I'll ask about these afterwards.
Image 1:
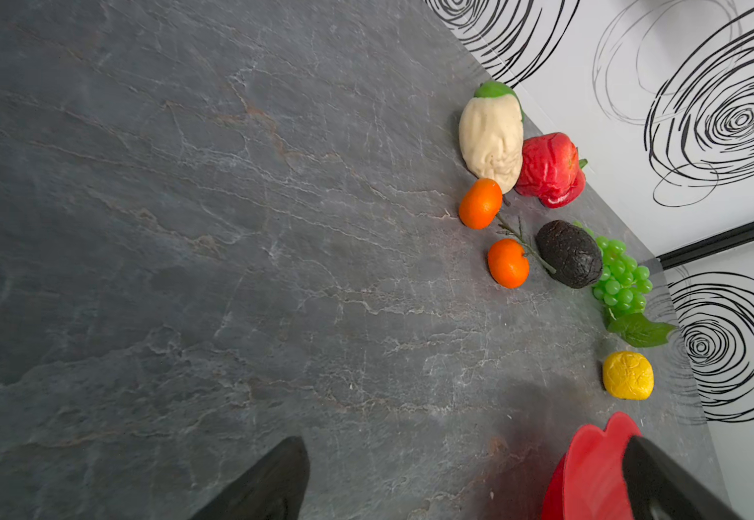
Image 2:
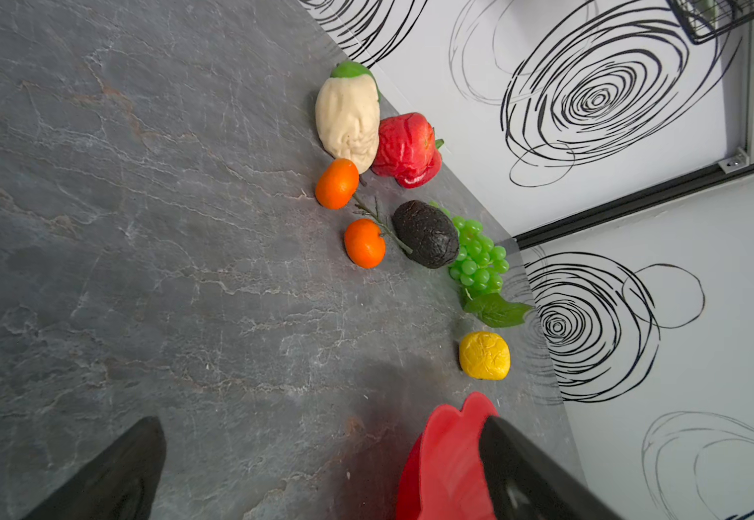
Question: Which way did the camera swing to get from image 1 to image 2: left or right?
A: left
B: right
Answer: B: right

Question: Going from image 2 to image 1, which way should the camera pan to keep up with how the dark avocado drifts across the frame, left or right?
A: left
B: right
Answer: B: right

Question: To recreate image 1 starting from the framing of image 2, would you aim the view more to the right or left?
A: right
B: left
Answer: B: left

